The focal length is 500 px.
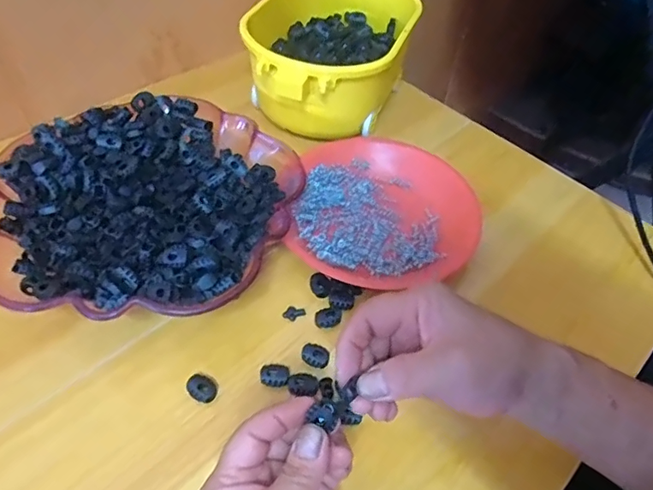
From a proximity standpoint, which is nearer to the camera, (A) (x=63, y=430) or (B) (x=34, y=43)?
(A) (x=63, y=430)

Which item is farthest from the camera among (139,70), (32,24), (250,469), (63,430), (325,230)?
(139,70)

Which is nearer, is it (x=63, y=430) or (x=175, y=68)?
(x=63, y=430)

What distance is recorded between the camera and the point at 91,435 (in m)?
0.358

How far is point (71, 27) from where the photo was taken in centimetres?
54.1

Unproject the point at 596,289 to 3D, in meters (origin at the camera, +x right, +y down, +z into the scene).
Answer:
(0.261, 0.042, 0.466)

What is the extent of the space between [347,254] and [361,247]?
1.7cm

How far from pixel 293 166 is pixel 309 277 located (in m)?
0.104

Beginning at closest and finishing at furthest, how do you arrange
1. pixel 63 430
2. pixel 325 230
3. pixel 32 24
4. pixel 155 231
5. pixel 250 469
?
pixel 250 469 → pixel 63 430 → pixel 155 231 → pixel 325 230 → pixel 32 24

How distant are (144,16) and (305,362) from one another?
0.446 metres

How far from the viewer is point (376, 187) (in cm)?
51.8

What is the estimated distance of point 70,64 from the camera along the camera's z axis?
55.6 centimetres

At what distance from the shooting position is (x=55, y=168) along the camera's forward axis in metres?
0.438

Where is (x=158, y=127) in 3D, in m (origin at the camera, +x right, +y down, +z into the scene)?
(-0.159, -0.112, 0.487)

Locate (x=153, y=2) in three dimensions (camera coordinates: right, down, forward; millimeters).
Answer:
(-197, -279, 587)

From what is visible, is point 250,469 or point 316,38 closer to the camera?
point 250,469

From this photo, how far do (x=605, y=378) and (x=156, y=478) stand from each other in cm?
29.5

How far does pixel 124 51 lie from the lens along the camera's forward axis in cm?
58.5

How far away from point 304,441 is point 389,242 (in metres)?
0.236

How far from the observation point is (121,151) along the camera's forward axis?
0.466 metres

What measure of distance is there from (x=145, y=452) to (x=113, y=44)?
44.3 cm

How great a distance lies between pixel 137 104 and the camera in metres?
0.499

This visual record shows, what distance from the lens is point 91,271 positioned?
0.392 metres
